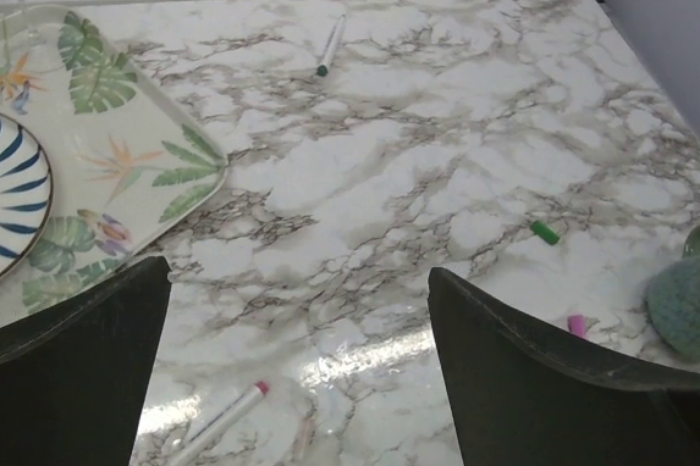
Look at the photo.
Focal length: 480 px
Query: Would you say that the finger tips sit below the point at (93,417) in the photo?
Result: no
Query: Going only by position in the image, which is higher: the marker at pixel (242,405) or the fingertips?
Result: the fingertips
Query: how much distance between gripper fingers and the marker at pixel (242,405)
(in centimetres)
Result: 27.5cm
